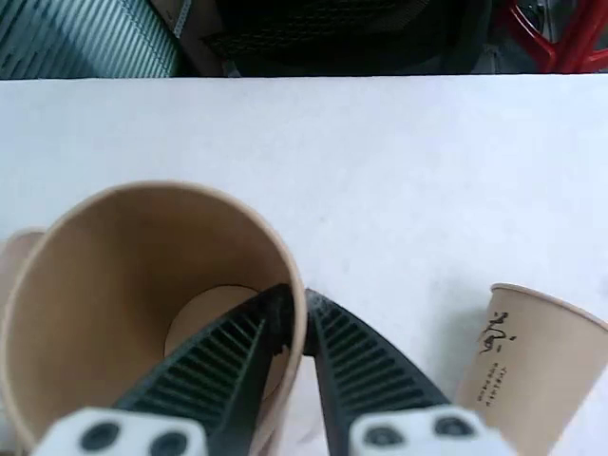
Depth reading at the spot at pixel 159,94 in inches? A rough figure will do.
About 17 inches
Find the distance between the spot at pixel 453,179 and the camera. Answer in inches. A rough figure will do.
About 14 inches
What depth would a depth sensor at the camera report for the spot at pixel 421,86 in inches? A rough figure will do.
About 15 inches
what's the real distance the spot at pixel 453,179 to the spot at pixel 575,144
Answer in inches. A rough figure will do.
About 4 inches
